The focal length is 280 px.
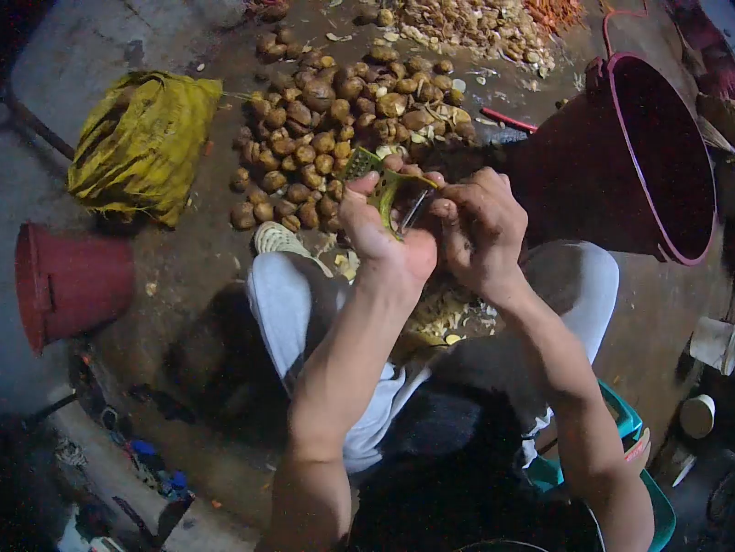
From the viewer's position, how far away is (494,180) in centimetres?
21.1

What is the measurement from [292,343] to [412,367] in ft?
0.801

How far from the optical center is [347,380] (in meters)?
0.271

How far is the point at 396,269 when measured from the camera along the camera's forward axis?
22.5 cm

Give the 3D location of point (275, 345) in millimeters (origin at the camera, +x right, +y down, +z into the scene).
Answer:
(-112, 84, 324)

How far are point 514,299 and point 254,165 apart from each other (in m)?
0.804

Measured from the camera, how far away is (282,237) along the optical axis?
0.768 meters

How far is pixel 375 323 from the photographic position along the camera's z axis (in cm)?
24.6

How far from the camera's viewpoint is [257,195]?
78.6 cm

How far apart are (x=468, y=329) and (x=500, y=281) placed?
666 mm

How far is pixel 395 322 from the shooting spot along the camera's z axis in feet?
0.839

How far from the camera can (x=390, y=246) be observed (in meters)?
0.219

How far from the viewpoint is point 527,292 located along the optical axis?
256 millimetres

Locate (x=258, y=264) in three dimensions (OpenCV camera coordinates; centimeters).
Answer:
(-13.3, -1.4, 32.7)

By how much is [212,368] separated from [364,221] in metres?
0.990

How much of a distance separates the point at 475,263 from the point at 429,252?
4.0 centimetres

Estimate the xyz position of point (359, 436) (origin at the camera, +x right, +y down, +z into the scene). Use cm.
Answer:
(-1.7, 23.9, 37.5)

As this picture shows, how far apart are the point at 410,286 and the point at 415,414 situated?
0.277 meters
